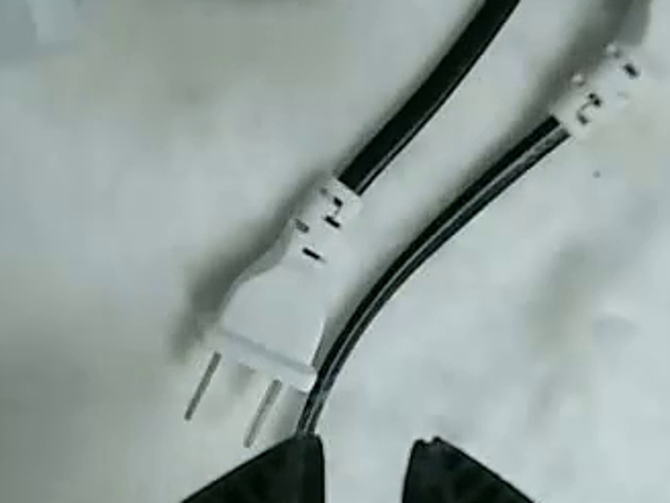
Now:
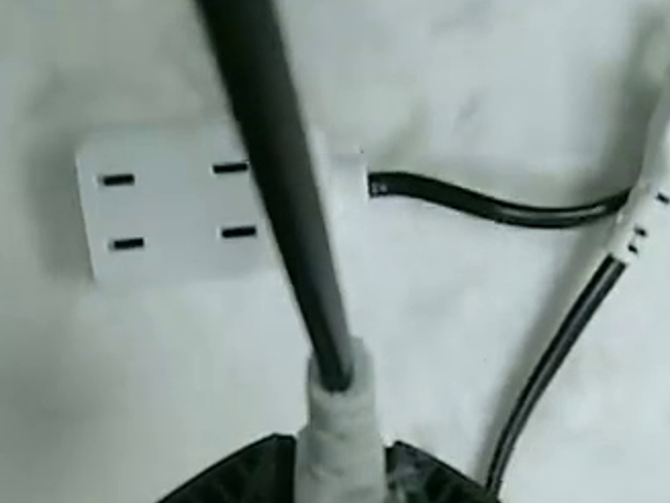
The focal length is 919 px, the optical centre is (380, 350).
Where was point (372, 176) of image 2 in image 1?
out of view
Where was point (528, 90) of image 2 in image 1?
out of view
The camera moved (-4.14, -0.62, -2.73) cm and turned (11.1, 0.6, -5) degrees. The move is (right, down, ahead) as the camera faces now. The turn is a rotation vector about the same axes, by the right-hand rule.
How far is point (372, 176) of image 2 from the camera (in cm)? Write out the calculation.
In image 1: out of view, so can't triangulate
Depth ≈ 18.8 cm
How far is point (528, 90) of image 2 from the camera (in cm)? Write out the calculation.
In image 1: out of view, so can't triangulate
Depth ≈ 18.7 cm
